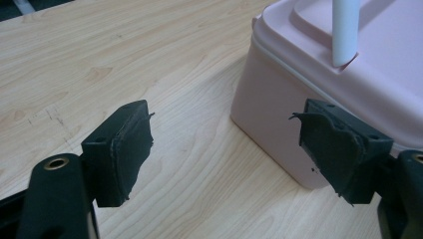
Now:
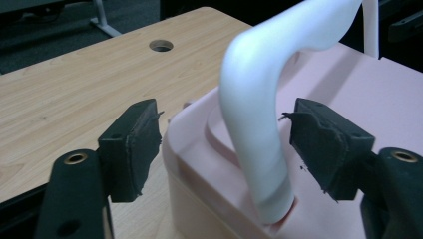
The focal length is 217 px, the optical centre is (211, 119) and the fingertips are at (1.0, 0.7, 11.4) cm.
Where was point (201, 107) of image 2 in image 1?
[286, 2]
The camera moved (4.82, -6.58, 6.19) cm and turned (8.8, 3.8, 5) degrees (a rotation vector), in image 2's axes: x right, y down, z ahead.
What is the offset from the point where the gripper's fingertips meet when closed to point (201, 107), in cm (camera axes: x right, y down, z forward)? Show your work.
Same point in image 1: (286, 2)
Lens distortion: small
Corrected for the turn = (286, 2) rotated by (-8.8, -3.8, -5) degrees = (258, 39)
Disparity in y = 39 - 107 = -68 px
Pixels from centre = 39 - 119 = -80 px
Depth = (focal length * move down - pixels from centre * move ahead) / disparity = (217 * (-6.58) - (-80) * 6.19) / (-68) = (-1427.86 - (-495.2)) / (-68) = -932.66 / (-68) = 13.7 cm
Right of the camera = (x - centre x) * depth / focal length = (201 - 211) * 13.7 / 217 = -0.6 cm
Down from the camera = (y - centre y) * depth / focal length = (107 - 119) * 13.7 / 217 = -0.8 cm
Offset = (right, down, depth) - fingertips = (-0.6, -0.8, 13.7) - (1.0, 0.7, 11.4) = (-1.6, -1.5, 2.3) cm
Between the fingers? no
